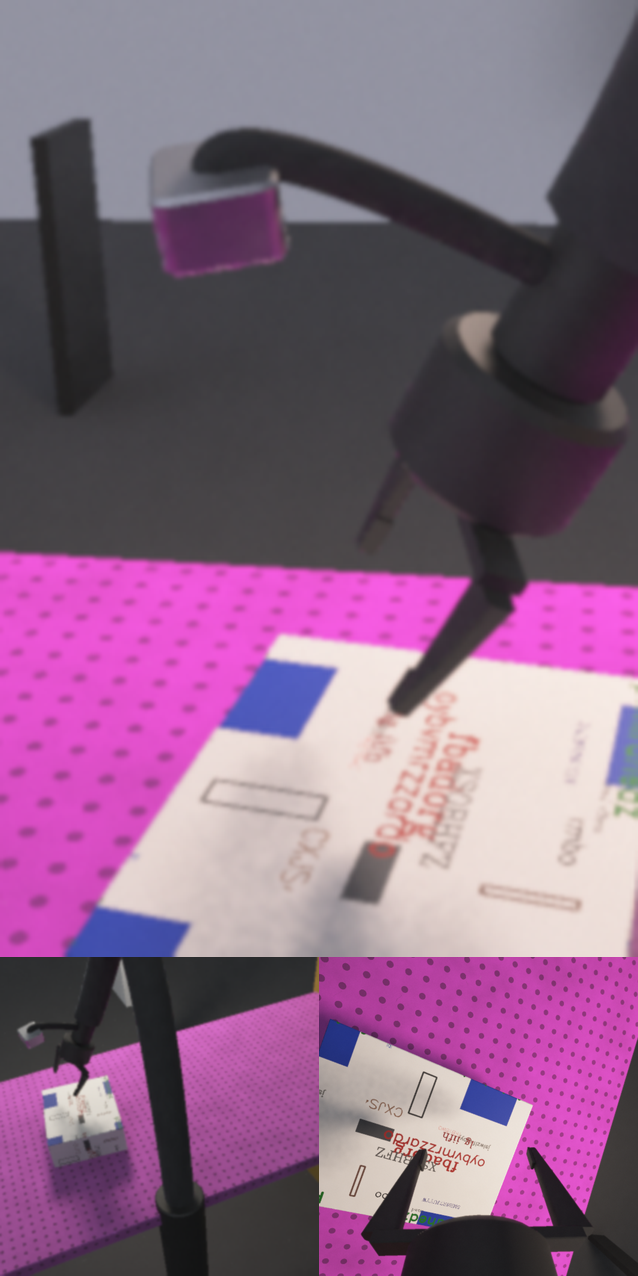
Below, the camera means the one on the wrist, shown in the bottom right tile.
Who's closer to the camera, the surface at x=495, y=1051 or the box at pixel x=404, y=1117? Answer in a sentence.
The box at pixel x=404, y=1117 is closest.
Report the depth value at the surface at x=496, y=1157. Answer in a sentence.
It's roughly 19.9cm from the lens.
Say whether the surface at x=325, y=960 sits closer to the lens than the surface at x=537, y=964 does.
Yep
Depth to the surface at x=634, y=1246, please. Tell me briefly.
About 140.7cm.
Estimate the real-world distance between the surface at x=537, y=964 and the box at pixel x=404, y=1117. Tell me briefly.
Just about 25.6cm.
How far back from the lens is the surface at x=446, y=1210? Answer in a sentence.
Its depth is about 19.2cm.
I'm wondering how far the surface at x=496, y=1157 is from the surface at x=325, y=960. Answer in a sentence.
I get 26.6cm.
